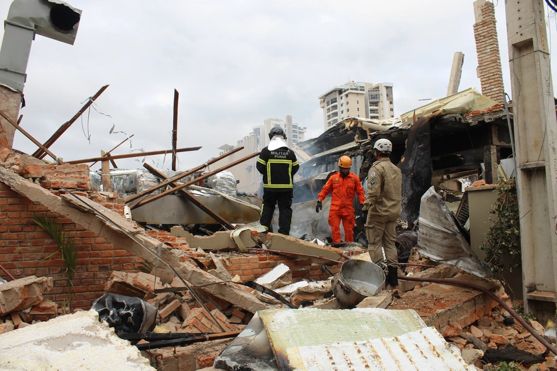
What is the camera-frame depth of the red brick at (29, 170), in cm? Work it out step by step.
Edges: (19, 171), (42, 170)
True size parallel to the image plane ≈ 24.9 cm
Size in pixels = √((42 − 19)² + (171 − 170)²) = 23 px
Focal length ≈ 370 px
Depth = focal length × true size ÷ size in pixels = 370 × 24.9 ÷ 23 = 400.6 cm
